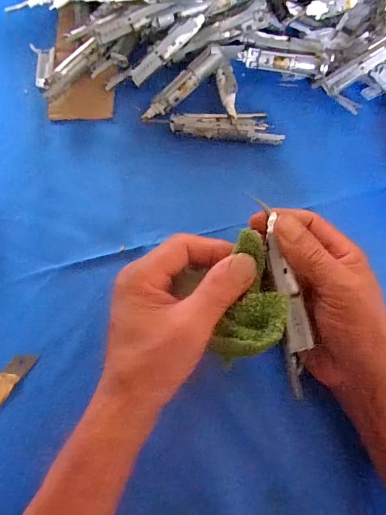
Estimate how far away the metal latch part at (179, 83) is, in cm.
34.8
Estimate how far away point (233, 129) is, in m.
0.338
